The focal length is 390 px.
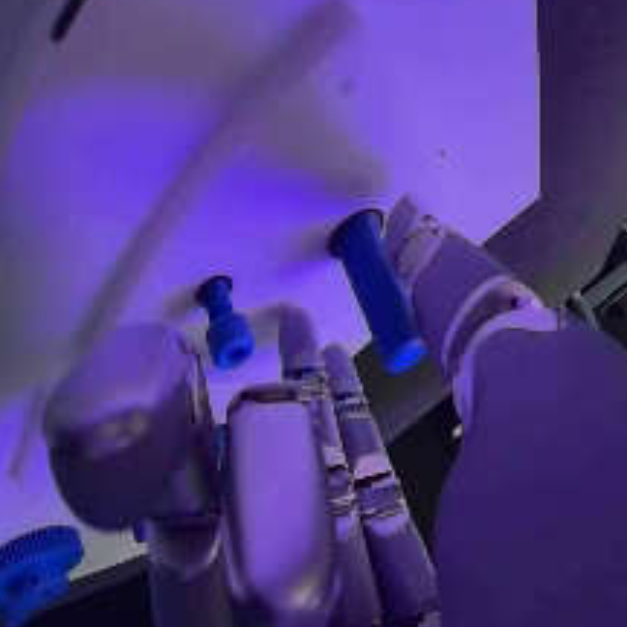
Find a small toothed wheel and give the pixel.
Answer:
(30, 564)

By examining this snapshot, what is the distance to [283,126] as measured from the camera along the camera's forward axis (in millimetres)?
98

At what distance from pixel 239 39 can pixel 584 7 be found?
0.117 meters

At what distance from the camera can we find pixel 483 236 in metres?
0.209

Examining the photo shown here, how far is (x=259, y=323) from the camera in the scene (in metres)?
0.157

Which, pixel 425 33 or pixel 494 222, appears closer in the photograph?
pixel 425 33

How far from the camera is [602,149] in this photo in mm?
196

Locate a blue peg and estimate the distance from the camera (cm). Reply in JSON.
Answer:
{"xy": [373, 285], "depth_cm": 12.4}

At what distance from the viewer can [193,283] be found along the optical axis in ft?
0.396

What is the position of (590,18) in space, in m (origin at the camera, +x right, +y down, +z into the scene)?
(0.092, -0.095, 0.109)

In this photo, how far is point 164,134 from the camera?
3.36 inches

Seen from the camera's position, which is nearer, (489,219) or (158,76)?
(158,76)

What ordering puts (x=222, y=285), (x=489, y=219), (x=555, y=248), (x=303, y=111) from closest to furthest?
(x=303, y=111) → (x=222, y=285) → (x=489, y=219) → (x=555, y=248)

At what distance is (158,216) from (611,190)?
0.322 metres

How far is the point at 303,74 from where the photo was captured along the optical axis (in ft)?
0.296

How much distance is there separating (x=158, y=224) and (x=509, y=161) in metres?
0.145

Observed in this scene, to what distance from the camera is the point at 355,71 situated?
96 millimetres

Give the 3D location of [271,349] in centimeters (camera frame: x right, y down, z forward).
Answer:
(-1.9, 1.3, 18.0)

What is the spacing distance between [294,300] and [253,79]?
0.082 m
